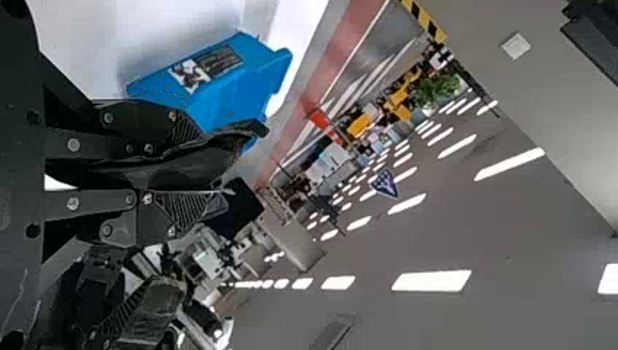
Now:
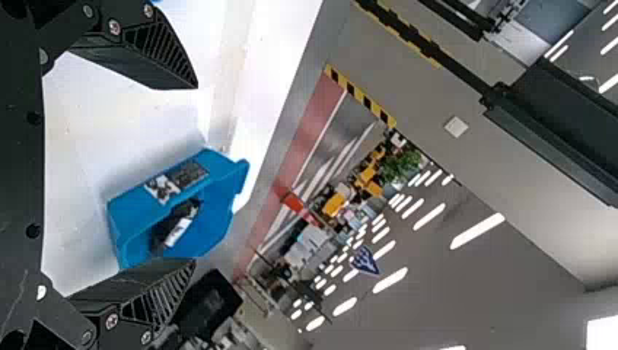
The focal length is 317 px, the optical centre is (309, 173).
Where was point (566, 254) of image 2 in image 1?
[604, 198]
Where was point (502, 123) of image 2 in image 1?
[581, 42]
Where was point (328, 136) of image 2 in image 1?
[362, 51]
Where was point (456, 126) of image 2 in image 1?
[516, 45]
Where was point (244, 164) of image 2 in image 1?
[285, 54]
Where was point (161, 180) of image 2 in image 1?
[188, 65]
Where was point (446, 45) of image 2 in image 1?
out of view
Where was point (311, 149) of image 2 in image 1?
[343, 64]
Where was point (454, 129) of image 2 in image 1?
[512, 49]
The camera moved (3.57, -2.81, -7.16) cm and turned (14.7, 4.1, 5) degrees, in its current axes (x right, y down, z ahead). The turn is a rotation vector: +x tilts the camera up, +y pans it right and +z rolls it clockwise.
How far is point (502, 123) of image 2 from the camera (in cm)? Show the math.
Match in image 1: (581, 42)
Lens distortion: small
With the camera's turn undone = (581, 42) rotated by (-14.7, -4.1, -5) degrees = (519, 115)
Shift in x = 519 − 502 = 17 px
Pixels from centre = 519 − 309 = 210 px
Depth = (focal length × move right − pixels from centre × move ahead) / shift = (317 × 3.57 − 210 × (-7.16)) / 17 = (1131.69 − (-1503.6)) / 17 = 2635.29 / 17 = 155.0 cm
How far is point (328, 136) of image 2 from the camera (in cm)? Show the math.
Match in image 1: (362, 51)
Lens distortion: small
With the camera's turn undone = (362, 51) rotated by (-14.7, -4.1, -5) degrees = (330, 135)
Shift in x = 330 − 328 = 2 px, too small to triangulate
Depth by eye ≈ 469.9 cm
